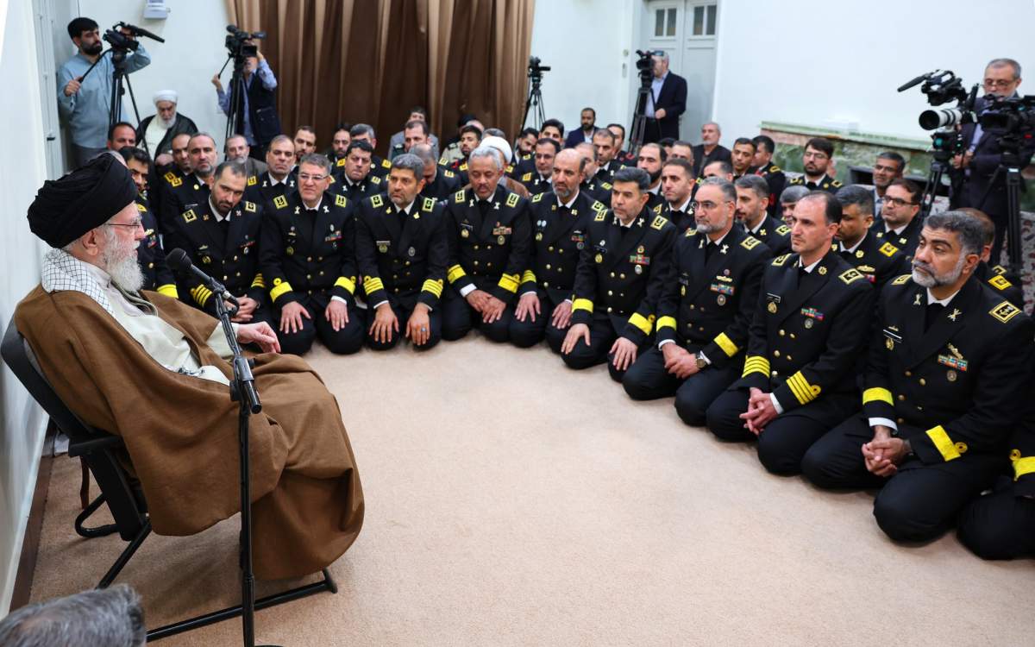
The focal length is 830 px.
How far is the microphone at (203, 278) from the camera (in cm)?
214.8
